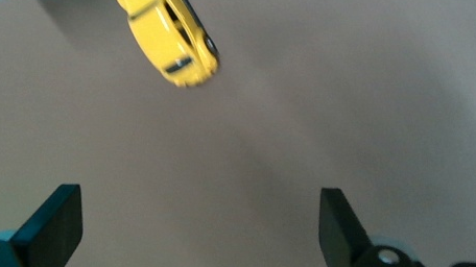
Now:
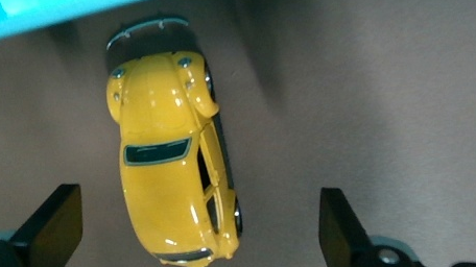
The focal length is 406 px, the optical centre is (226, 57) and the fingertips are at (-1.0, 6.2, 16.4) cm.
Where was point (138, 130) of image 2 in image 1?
[133, 5]
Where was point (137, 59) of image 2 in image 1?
out of view
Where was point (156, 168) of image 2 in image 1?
[145, 17]
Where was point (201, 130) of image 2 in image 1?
out of view
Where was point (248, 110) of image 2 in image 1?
out of view
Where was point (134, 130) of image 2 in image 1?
[131, 6]
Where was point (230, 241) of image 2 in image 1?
[205, 55]
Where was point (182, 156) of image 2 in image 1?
[155, 6]
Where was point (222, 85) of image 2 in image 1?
out of view
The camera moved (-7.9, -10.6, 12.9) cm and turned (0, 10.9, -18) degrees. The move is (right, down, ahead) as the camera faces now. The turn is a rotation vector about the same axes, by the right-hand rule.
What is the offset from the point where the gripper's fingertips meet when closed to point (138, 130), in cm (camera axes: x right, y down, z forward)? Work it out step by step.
Match in image 1: (133, 5)
Lens distortion: small
With the camera's turn undone = (133, 5) rotated by (0, -10.9, 18) degrees = (71, -38)
Shift in y = -38 - 130 = -168 px
Pixels from centre = -38 - 57 = -95 px
Depth = (focal length * move down - pixels from centre * move ahead) / shift = (406 * (-10.6) - (-95) * 12.9) / (-168) = (-4303.6 - (-1225.5)) / (-168) = -3078.1 / (-168) = 18.3 cm
Right of the camera = (x - centre x) * depth / focal length = (138 - 226) * 18.3 / 406 = -4.0 cm
Down from the camera = (y - centre y) * depth / focal length = (130 - 57) * 18.3 / 406 = 3.3 cm
Offset = (right, down, depth) - fingertips = (-4.0, 3.3, 18.3) - (-1.0, 6.2, 16.4) = (-3.0, -2.9, 1.9) cm
If I closed now, would that point be between the fingertips? no
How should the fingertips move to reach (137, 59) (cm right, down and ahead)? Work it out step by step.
Match in image 1: out of view, so can't triangulate
Estimated depth ~ 19.2 cm
Right of the camera = (x - centre x) * depth / focal length = (137 - 226) * 19.2 / 406 = -4.2 cm
Down from the camera = (y - centre y) * depth / focal length = (59 - 57) * 19.2 / 406 = 0.1 cm
Offset = (right, down, depth) - fingertips = (-4.2, 0.1, 19.2) - (-1.0, 6.2, 16.4) = (-3.2, -6.1, 2.8) cm
If I closed now, would that point be between the fingertips? no
